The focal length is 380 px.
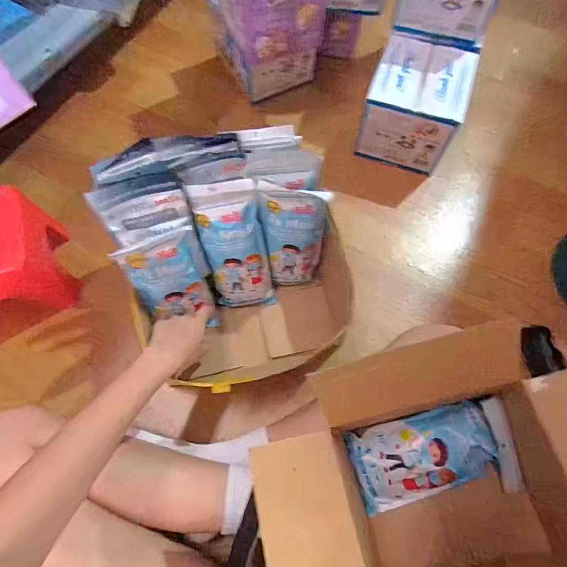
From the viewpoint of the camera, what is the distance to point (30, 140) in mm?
775

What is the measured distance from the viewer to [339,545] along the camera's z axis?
13.29 inches

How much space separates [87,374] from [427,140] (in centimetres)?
73.2

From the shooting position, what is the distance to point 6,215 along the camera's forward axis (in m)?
0.567

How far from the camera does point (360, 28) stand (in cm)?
85.0

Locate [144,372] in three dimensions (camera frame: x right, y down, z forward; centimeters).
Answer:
(-16.2, 10.4, 44.6)

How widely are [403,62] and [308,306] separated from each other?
48.3 centimetres

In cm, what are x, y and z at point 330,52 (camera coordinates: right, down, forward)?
(11.1, -54.2, 89.9)

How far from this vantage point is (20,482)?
0.311 m

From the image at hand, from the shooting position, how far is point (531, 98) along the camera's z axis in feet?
2.906

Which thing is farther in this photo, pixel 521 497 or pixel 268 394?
pixel 268 394

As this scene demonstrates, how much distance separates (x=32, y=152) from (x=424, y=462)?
2.930ft

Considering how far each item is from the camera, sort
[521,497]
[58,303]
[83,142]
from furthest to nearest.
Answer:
[83,142] → [58,303] → [521,497]

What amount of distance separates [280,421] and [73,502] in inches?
11.54

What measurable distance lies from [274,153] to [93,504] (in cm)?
49.0

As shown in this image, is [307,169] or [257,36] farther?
[257,36]

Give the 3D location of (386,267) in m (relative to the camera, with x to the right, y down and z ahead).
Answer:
(0.190, -0.029, 0.702)

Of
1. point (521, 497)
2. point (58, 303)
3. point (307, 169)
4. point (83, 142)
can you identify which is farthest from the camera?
point (83, 142)

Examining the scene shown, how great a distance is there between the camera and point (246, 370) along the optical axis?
625 millimetres

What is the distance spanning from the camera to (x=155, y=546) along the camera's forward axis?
439mm

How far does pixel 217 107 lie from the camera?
845mm

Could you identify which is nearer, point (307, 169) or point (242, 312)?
point (307, 169)

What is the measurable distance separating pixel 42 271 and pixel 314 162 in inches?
17.59
